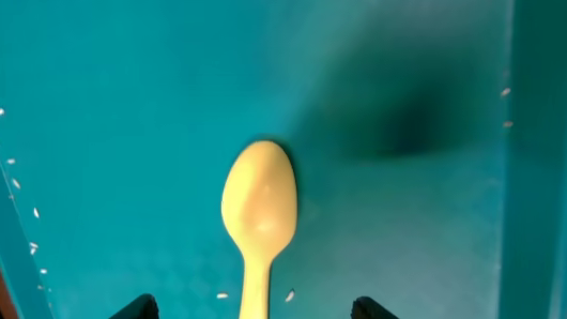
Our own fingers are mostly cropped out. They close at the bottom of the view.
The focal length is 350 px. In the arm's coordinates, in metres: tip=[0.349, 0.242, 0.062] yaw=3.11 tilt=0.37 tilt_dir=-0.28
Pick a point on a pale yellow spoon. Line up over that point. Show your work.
Pale yellow spoon: at (260, 193)
Where the gripper would land: (307, 220)
Error right in the picture ≈ -0.017 m
Error up in the picture ≈ 0.014 m
Picture right, in the arm's axes = (cos(yaw), sin(yaw)) = (cos(3.11), sin(3.11)) = (-1.000, 0.032)
Picture up, in the arm's axes = (-sin(yaw), cos(yaw)) = (-0.032, -1.000)
Move = error right × picture right + error up × picture up = -0.017 × (-1.000, 0.032) + 0.014 × (-0.032, -1.000) = (0.017, -0.015) m
New position = tip + move = (0.349, 0.242) + (0.017, -0.015) = (0.366, 0.227) m
Distance to move = √(0.017² + (-0.015)²) = 0.023 m
Already lined up (within 0.02 m)? 0.023 ≥ 0.02, so no
